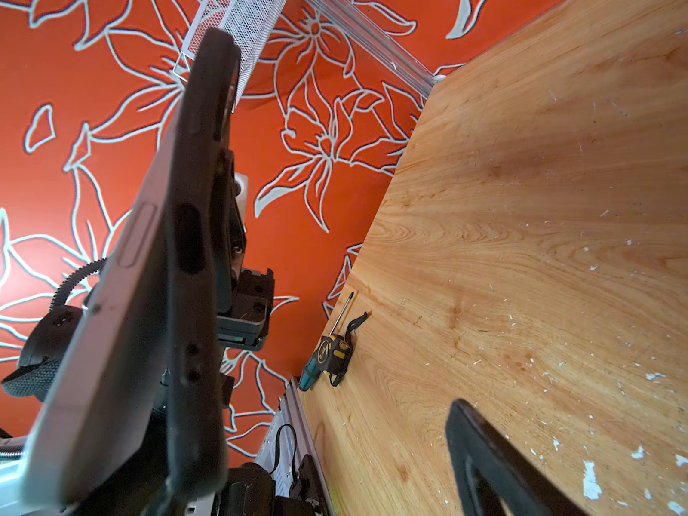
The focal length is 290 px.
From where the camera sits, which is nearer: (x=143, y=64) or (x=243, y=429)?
(x=143, y=64)

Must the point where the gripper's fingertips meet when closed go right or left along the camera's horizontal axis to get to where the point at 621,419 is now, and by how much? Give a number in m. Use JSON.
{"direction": "right", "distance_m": 0.184}

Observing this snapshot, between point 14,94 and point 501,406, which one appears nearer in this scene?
point 501,406

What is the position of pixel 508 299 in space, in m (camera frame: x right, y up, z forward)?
(0.163, -0.038, 0.300)

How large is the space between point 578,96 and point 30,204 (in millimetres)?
831

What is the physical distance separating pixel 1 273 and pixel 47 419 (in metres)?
0.71

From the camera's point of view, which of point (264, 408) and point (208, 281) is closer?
point (208, 281)

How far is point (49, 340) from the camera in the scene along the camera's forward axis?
185 millimetres

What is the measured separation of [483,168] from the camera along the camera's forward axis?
0.41 meters

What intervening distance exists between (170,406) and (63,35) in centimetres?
72.3

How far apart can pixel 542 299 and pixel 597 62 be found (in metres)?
0.25

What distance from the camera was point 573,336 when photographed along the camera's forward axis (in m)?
0.24

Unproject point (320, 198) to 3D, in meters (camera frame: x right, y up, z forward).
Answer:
(-0.056, 0.130, 0.662)

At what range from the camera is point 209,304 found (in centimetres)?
7.0

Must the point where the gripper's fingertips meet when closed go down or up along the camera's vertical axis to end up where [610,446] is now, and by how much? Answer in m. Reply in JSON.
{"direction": "down", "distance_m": 0.065}

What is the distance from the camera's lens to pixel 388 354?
42.4 centimetres

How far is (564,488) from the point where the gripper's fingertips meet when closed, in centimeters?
21.7

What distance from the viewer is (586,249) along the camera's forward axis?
0.845 ft

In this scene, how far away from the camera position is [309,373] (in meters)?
0.56

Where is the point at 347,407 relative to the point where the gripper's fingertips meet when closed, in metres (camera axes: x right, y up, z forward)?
(0.011, -0.169, 0.360)

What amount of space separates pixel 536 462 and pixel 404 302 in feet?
0.77

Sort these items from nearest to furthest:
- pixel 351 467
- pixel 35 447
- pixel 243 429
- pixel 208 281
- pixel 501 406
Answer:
pixel 35 447, pixel 208 281, pixel 501 406, pixel 351 467, pixel 243 429

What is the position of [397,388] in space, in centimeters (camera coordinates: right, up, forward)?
(6.7, -15.7, 38.1)

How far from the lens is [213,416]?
0.199ft

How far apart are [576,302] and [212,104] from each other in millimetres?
291

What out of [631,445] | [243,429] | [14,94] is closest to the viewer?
[631,445]

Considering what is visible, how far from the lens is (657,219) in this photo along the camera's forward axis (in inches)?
8.89
